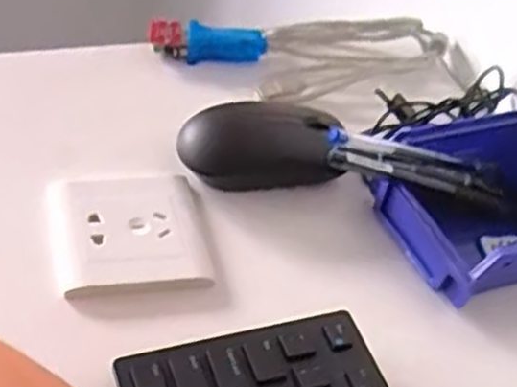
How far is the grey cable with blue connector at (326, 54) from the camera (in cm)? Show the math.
Edges: (160, 56), (461, 54)
Physical span: about 21.8 cm
Span in pixels = sqrt((461 - 160)^2 + (56 - 54)^2) = 301 px
Focal length: about 740 px
Distance = focal length * physical span / span in pixels = 740 * 21.8 / 301 = 53.6 cm
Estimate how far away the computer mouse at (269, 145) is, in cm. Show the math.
Edges: (177, 138), (338, 126)
Physical span: about 10.2 cm
Span in pixels = sqrt((338 - 177)^2 + (138 - 126)^2) = 161 px
Distance = focal length * physical span / span in pixels = 740 * 10.2 / 161 = 46.9 cm
